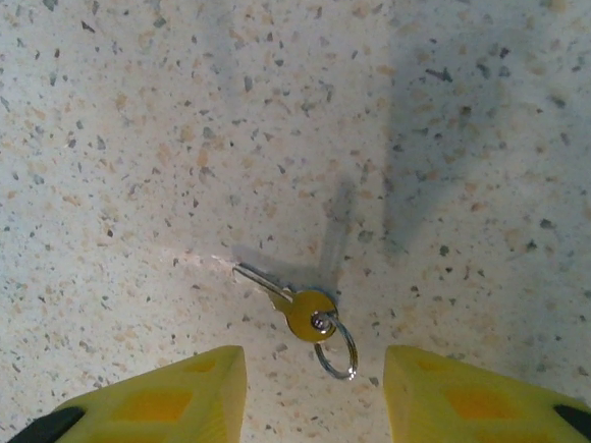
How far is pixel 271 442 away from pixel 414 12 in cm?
12.1

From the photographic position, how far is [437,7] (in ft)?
0.25

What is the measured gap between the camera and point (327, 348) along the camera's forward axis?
105 mm

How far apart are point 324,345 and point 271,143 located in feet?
0.18

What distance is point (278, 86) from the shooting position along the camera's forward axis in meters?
0.09

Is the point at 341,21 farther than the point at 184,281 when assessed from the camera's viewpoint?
No

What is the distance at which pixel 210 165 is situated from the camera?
101 mm

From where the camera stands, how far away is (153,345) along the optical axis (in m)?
0.12

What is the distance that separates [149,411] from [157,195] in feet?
0.18

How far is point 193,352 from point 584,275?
0.10 meters

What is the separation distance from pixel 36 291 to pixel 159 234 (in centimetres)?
5.6

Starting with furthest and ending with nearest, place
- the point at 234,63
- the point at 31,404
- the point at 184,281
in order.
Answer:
the point at 31,404
the point at 184,281
the point at 234,63

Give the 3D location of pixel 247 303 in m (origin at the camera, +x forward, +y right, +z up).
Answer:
(0.109, -0.013, -0.022)

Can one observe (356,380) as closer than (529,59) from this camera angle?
No

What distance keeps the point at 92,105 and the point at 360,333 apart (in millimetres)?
92

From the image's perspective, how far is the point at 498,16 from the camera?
73 mm

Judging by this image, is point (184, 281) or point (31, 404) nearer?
point (184, 281)

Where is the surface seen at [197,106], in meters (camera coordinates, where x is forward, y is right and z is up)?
(0.097, -0.024, 0.028)

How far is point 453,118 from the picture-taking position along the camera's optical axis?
0.265 feet

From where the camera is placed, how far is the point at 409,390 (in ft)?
0.24

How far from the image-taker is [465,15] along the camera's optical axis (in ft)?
0.25

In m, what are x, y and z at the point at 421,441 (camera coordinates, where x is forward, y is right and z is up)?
(0.066, 0.021, -0.037)

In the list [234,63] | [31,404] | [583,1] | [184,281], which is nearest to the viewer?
[583,1]
